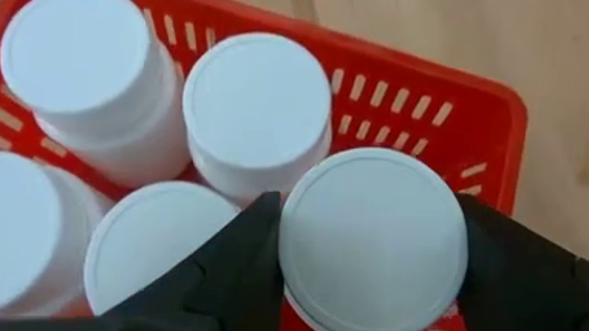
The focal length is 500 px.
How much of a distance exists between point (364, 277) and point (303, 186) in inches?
0.77

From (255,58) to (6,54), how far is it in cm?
5.9

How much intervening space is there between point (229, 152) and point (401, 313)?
52 mm

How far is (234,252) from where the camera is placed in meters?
0.08

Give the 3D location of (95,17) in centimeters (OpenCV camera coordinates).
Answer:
(-4.9, -3.6, 12.3)

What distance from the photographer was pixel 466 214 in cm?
9.3

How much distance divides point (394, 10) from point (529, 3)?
0.06 m

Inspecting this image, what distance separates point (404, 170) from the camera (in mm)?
94

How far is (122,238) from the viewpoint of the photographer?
4.26 inches

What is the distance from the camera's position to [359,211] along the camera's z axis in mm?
92

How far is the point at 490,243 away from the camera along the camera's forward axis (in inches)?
3.22

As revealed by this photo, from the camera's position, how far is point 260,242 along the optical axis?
8.2 centimetres

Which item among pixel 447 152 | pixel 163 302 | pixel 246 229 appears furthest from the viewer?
pixel 447 152

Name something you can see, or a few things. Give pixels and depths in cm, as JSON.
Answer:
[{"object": "small white cylindrical pill bottles", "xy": [258, 110], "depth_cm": 11.9}, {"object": "bright red slotted plastic basket", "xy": [442, 135], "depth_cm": 15.7}]

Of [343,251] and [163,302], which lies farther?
[343,251]

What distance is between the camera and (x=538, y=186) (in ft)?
0.63

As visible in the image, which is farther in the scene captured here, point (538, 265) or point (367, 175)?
point (367, 175)

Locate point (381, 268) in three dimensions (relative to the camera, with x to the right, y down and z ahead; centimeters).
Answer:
(1.6, 1.8, 9.0)
